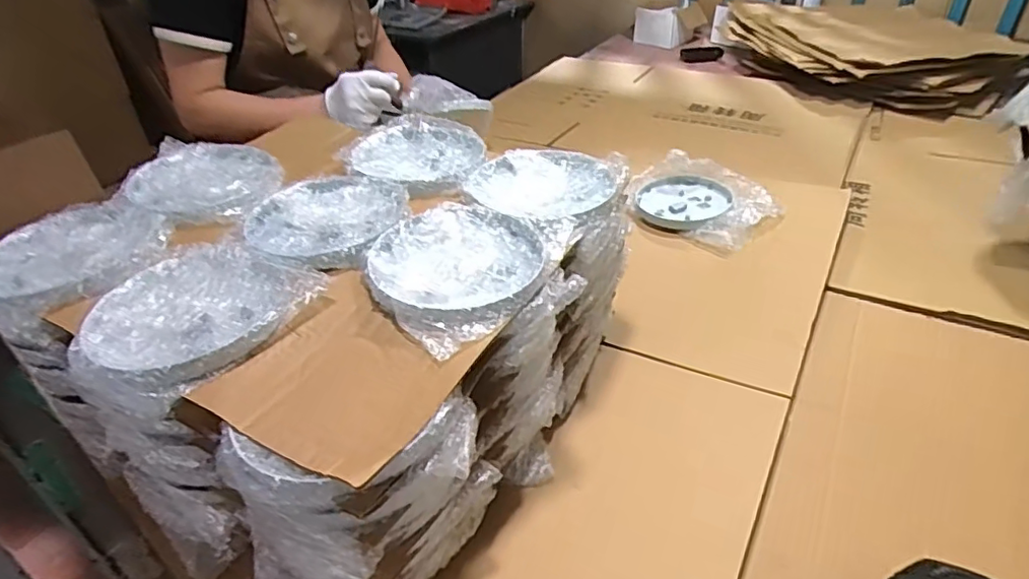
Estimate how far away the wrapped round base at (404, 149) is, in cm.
61.8
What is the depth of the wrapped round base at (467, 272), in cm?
46.7
